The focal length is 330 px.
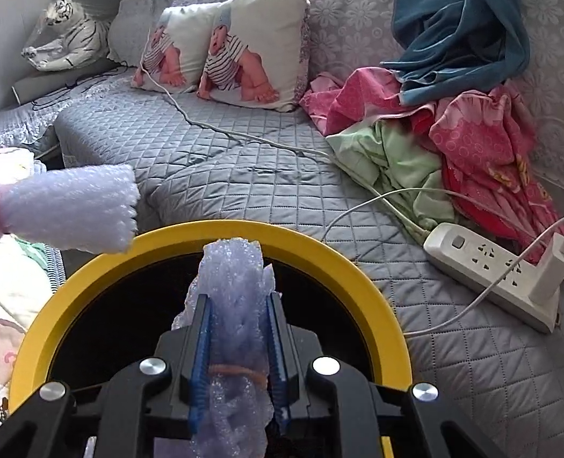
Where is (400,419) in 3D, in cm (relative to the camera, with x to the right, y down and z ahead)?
(3.1, 4.7, 6.9)

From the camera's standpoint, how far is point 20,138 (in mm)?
1040

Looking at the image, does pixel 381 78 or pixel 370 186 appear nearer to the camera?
pixel 370 186

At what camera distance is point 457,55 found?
50.5 cm

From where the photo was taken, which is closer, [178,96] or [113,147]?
[113,147]

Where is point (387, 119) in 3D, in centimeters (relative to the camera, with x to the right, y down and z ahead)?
(17.2, -17.2, 49.0)

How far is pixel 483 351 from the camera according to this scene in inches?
10.77

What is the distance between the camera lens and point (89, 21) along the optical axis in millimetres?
1577

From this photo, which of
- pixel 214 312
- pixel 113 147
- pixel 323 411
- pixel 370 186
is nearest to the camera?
pixel 323 411

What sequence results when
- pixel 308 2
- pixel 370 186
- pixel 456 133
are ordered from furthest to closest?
pixel 308 2
pixel 370 186
pixel 456 133

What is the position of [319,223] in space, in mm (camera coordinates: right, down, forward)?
(50, -8, 444)

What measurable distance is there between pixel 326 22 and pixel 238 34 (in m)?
0.26

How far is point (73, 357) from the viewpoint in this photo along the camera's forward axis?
216 mm

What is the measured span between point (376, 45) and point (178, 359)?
2.845 feet

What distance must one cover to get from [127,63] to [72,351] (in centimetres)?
199.7

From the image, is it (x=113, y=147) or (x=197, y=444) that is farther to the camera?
(x=113, y=147)

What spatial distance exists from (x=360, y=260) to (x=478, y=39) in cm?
52.3

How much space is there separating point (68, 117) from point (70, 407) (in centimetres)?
126.8

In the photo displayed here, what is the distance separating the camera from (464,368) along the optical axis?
26.5 centimetres

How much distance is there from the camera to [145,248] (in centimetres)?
26.8

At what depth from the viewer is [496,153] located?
1.356 ft

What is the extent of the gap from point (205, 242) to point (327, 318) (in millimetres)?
120

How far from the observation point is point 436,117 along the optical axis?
442 mm
